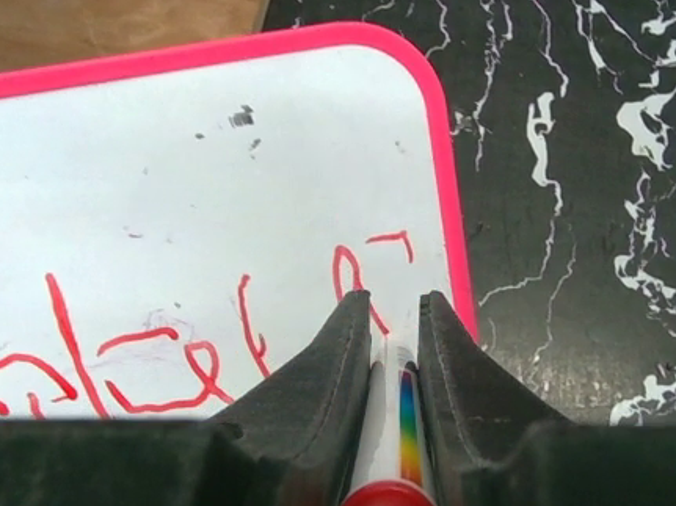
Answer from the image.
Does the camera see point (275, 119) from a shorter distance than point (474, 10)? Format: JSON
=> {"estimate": true}
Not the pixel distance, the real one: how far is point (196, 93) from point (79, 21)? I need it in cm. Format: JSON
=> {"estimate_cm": 24.9}
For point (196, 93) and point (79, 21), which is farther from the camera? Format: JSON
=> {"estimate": "point (79, 21)"}
